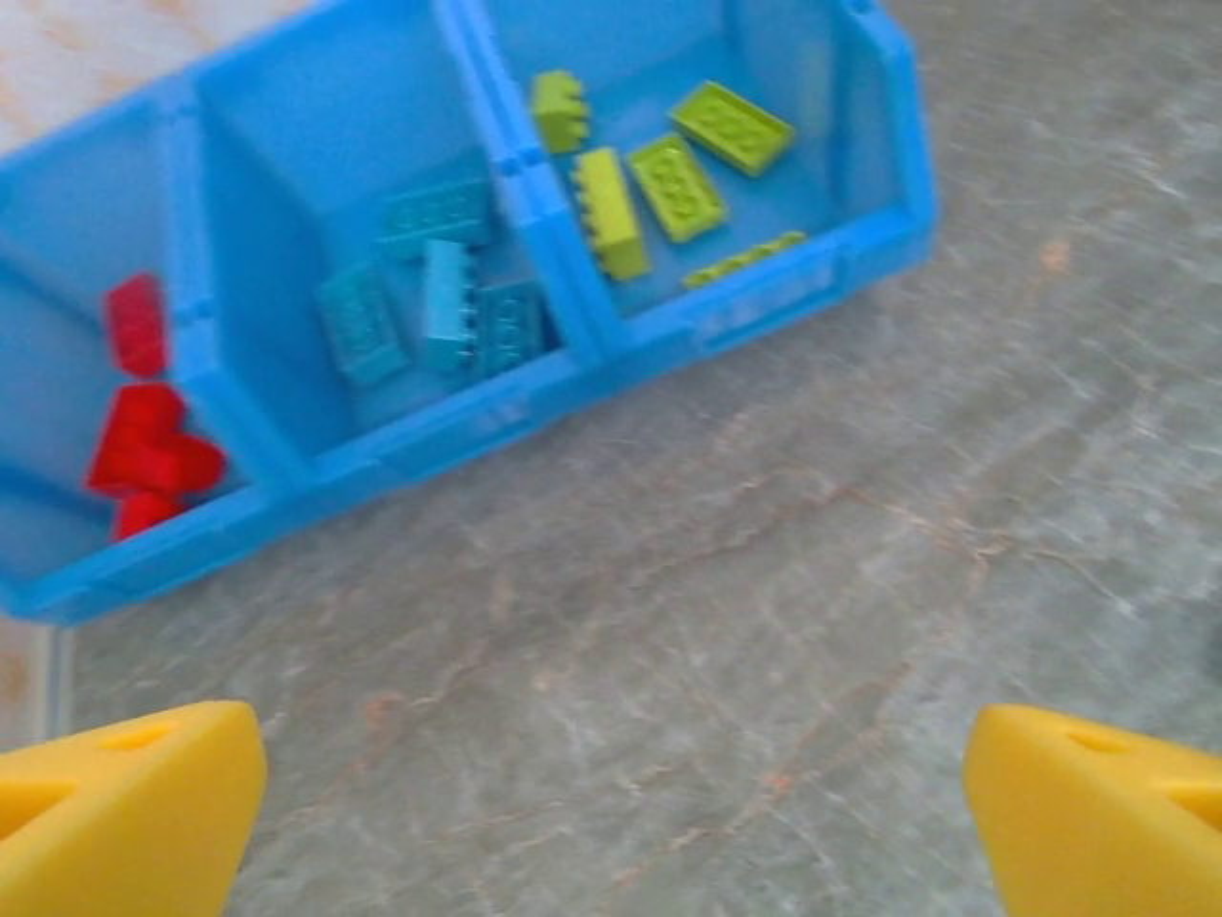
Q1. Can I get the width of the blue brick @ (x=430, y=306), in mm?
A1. About 24 mm, judging by the image.

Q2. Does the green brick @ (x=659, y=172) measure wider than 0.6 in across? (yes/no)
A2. Yes.

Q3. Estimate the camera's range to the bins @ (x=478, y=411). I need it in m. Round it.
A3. I'd say 0.33 m.

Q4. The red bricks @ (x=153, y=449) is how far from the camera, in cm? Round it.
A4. The red bricks @ (x=153, y=449) sits about 40 cm away.

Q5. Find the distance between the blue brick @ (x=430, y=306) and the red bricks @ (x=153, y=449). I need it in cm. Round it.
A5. About 17 cm, straight-line.

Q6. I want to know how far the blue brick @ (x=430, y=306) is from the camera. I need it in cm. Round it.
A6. I'd say 38 cm.

